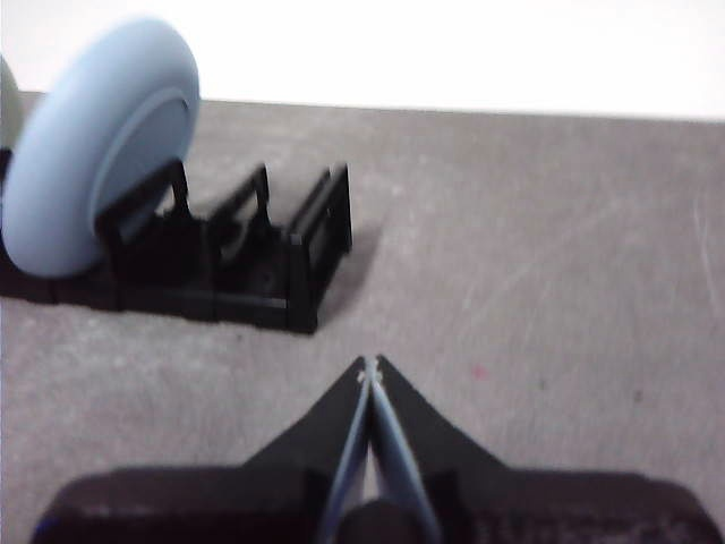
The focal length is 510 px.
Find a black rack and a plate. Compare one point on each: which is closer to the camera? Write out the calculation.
Black rack: at (224, 266), depth ≈ 37.3 cm
Plate: at (117, 116), depth ≈ 29.7 cm
Comparison: 29.7 < 37.3
Closer: plate
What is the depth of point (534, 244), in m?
0.436
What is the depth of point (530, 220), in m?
0.470
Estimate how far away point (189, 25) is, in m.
0.760
